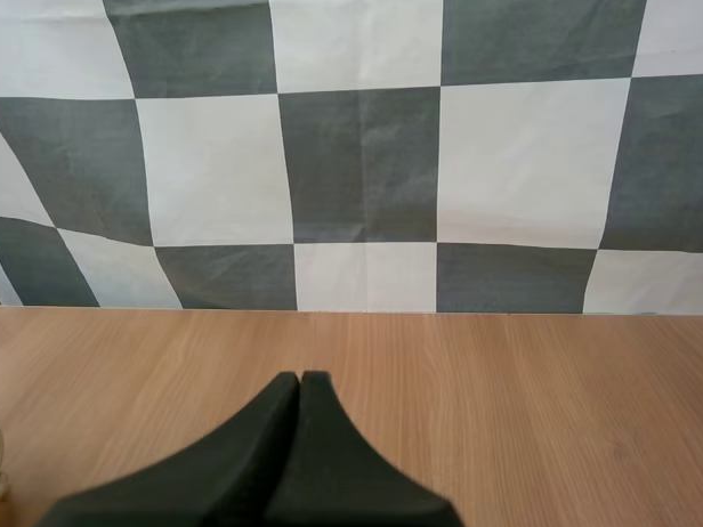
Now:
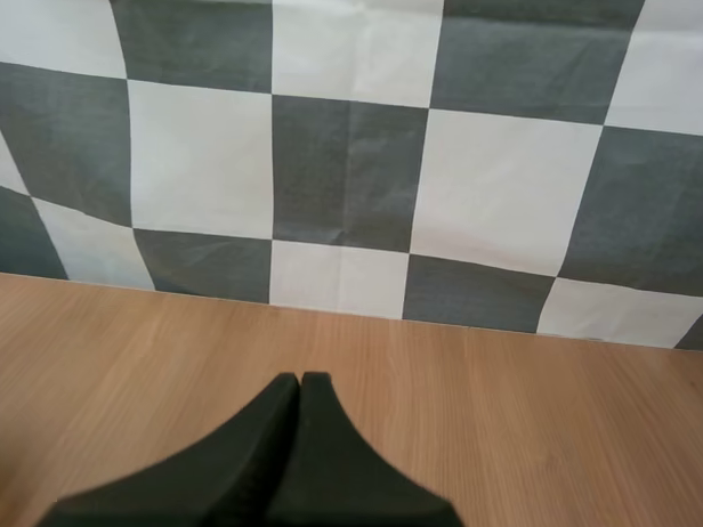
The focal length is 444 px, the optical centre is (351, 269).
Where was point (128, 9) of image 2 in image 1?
[129, 28]
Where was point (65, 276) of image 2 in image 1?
[96, 304]
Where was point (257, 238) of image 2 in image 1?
[278, 244]
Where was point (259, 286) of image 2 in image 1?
[286, 293]
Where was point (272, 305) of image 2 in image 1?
[300, 311]
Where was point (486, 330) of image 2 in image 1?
[528, 315]
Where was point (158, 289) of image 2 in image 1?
[185, 306]
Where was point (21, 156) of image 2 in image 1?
[43, 189]
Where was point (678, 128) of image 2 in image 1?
out of view
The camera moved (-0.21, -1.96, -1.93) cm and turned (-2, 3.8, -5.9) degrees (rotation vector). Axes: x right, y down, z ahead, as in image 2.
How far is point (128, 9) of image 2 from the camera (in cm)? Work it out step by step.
In image 1: (129, 28)
Lens distortion: small
With the camera's turn undone = (129, 28) rotated by (2, -3.8, 5.9) degrees = (114, -26)
Shift in y = -26 − 9 = -35 px
Pixels from centre = -26 − 269 = -295 px
Depth = (focal length × move down − pixels from centre × move ahead) ÷ shift = (444 × (-1.96) − (-295) × (-1.93)) ÷ (-35) = (-870.24 − 569.35) ÷ (-35) = -1439.59 ÷ (-35) = 41.1 cm
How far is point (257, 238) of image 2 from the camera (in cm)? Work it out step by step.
In image 1: (278, 244)
Lens distortion: small
With the camera's turn undone = (278, 244) rotated by (2, -3.8, 5.9) degrees = (251, 219)
Shift in y = 219 − 238 = -19 px
Pixels from centre = 219 − 269 = -50 px
Depth = (focal length × move down − pixels from centre × move ahead) ÷ shift = (444 × (-1.96) − (-50) × (-1.93)) ÷ (-19) = (-870.24 − 96.5) ÷ (-19) = -966.74 ÷ (-19) = 50.9 cm
